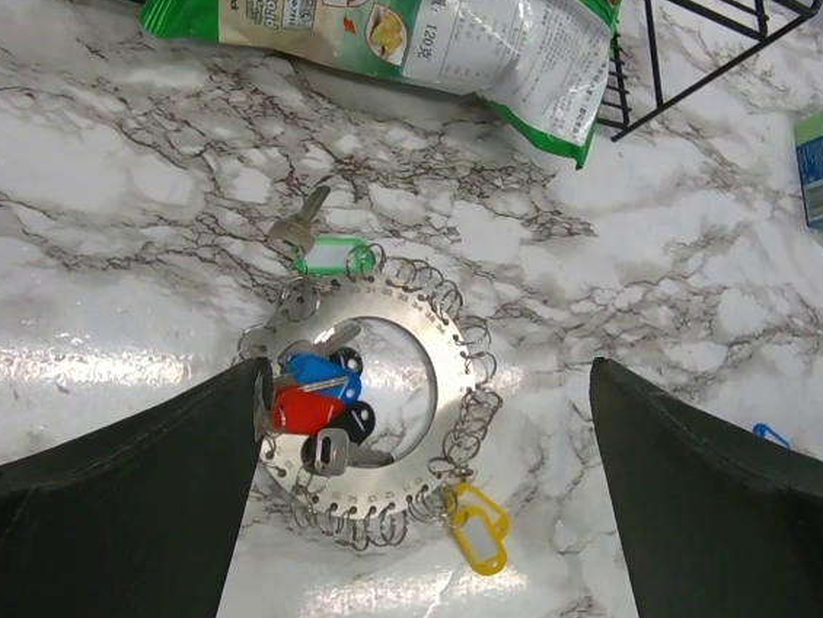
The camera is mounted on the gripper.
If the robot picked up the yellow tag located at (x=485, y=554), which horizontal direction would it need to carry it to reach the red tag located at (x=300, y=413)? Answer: Left.
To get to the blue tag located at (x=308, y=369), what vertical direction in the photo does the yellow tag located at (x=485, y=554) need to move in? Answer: Up.
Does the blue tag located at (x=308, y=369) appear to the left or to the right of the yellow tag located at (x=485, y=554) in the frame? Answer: Left.
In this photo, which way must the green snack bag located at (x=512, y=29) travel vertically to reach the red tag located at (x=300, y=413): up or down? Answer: Down.
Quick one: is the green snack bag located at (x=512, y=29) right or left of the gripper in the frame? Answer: Right.
